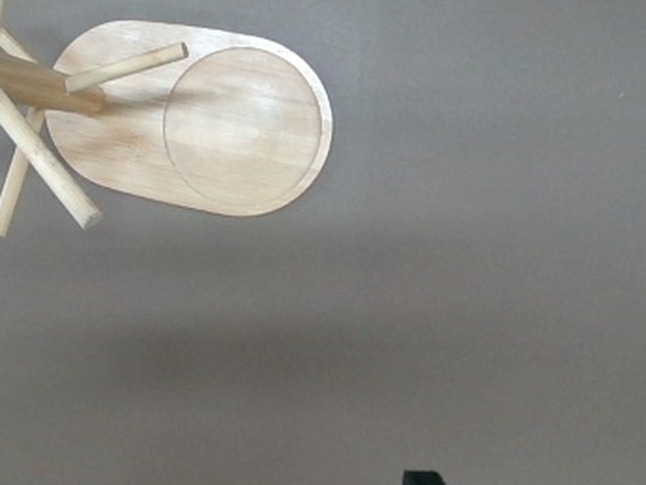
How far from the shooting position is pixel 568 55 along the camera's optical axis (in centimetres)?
56.3

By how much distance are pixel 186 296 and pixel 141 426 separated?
112mm

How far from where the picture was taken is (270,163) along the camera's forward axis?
0.548 metres

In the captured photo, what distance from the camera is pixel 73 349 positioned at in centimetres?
55.7

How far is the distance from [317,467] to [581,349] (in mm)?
228

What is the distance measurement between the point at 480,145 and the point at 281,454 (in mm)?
288

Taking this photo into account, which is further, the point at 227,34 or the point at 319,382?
the point at 319,382

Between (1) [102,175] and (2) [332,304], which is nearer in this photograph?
(1) [102,175]

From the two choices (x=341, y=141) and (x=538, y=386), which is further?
(x=538, y=386)

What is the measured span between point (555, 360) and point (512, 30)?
258mm

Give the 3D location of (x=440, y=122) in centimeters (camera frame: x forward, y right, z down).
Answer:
(56.1, 8.8, -9.1)

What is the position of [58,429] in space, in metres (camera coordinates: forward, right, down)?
(0.565, -0.211, 0.150)

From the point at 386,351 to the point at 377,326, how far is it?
0.069 ft

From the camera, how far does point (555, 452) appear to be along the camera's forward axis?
613 mm

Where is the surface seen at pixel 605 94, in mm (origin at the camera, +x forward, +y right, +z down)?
(571, 212, -113)

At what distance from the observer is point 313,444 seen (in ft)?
1.936

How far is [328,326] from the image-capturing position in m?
0.576

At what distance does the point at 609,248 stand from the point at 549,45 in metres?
0.163

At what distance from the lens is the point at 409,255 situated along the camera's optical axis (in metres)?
0.574

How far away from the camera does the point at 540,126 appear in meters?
0.570

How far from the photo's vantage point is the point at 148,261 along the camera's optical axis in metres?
0.553
